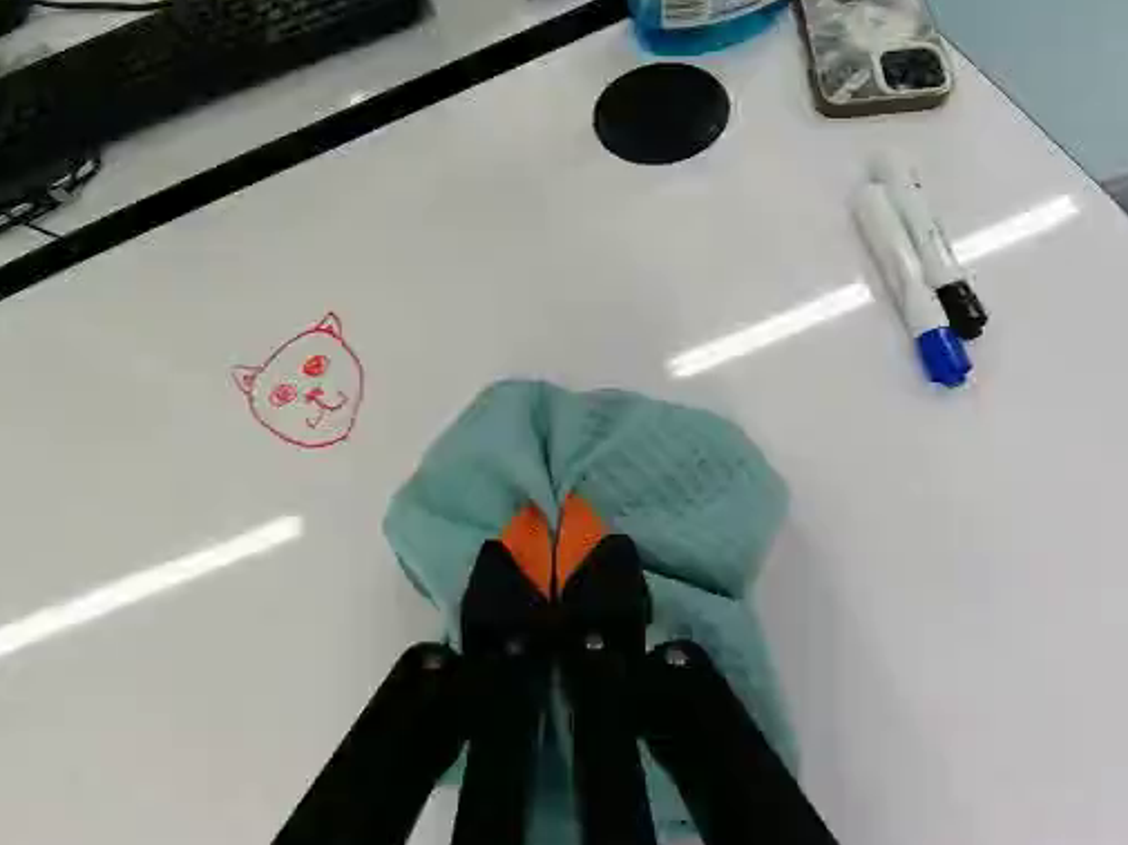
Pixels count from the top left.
In this picture, the black disc is positioned, with respect to the phone, to the left.
To place the green towel at column 671, row 475 at the phone, the robot would have to move it horizontally to the right in the image.
camera-frame move from the red cat-face drawing at column 302, row 396 to the black disc at column 660, row 112: 22.7 cm right, 19.4 cm up and 3.0 cm forward
Vertical direction in the photo, the black disc to the green towel at column 671, row 475: down.
Pushing the black disc to the green towel at column 671, row 475 moves it, in depth from the camera, closer
